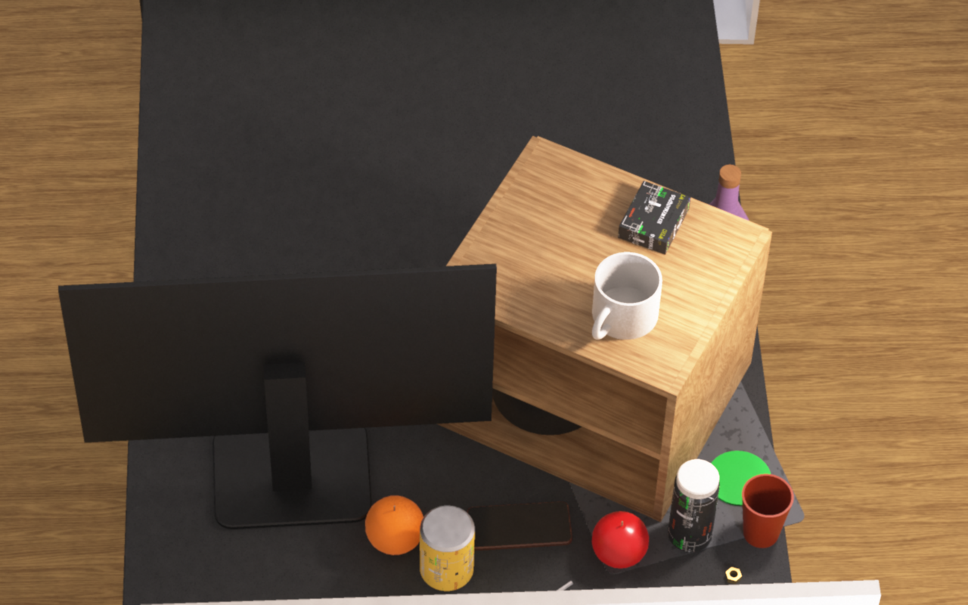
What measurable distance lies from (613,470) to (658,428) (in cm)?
15.9

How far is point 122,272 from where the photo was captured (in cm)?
523.6

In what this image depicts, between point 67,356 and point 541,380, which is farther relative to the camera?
point 67,356

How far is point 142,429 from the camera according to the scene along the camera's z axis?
12.449 ft

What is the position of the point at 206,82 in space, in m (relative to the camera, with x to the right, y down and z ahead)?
(-0.436, -0.346, 4.363)

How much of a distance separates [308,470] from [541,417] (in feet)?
1.107

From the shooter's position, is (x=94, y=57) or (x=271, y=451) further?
(x=94, y=57)

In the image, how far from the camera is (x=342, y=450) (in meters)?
3.937

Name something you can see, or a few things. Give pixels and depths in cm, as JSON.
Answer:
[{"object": "nut", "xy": [733, 572], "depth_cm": 383.2}, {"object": "mug", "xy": [625, 296], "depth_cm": 373.1}]

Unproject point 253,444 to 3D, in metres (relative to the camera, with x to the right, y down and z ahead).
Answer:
(-0.327, 0.201, 3.940)

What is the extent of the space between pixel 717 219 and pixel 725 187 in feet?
0.268

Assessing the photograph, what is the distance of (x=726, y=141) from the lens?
430.9 centimetres

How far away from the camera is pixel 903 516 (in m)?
4.938

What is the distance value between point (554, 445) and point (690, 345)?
1.118ft

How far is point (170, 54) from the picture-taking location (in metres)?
4.398

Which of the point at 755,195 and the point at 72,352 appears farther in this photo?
the point at 755,195

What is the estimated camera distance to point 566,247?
3785 mm

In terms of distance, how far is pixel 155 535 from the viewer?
3857 mm
